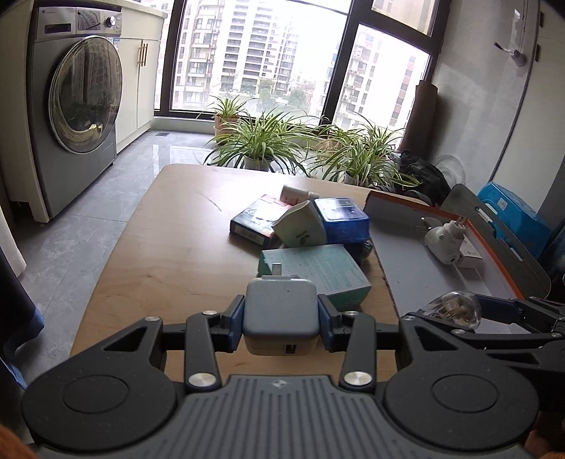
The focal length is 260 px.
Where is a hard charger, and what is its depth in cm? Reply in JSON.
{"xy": [281, 311], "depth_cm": 12.8}
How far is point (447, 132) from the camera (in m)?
1.421
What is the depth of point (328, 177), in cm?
121.6
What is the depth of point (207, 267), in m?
0.278
